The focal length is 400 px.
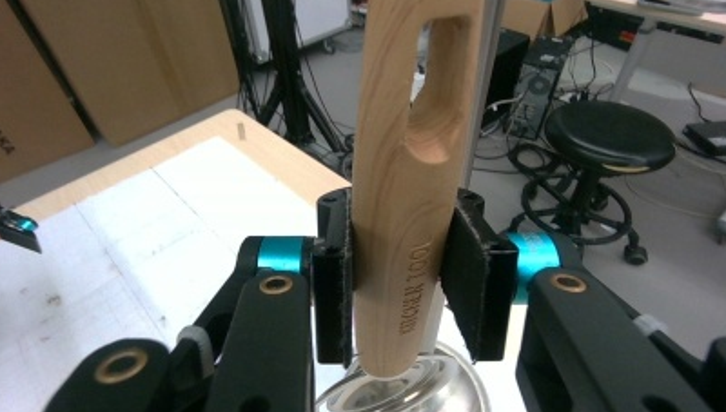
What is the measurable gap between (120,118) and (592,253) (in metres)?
2.022

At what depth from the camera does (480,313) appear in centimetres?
8.1

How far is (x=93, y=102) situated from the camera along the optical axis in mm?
1666

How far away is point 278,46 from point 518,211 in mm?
1097

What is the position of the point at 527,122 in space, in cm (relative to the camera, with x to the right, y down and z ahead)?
(71.8, -36.6, 173.6)

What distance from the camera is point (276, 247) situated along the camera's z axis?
0.084 m

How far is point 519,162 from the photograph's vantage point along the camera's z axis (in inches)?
66.62

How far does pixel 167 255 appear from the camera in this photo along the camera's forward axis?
540mm

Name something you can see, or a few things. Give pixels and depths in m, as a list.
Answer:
- wooden utensil (411,160): 0.077 m

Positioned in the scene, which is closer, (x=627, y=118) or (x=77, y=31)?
(x=627, y=118)

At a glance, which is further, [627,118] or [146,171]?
[627,118]

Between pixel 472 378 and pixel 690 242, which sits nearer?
pixel 472 378

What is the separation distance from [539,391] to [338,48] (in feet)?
9.024

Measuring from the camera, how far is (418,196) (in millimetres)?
82

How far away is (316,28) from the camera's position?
245.2cm

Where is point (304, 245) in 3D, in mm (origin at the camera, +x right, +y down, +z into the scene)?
(-13, 9, 86)

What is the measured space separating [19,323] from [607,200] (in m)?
1.598

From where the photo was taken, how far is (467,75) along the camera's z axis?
0.246 feet
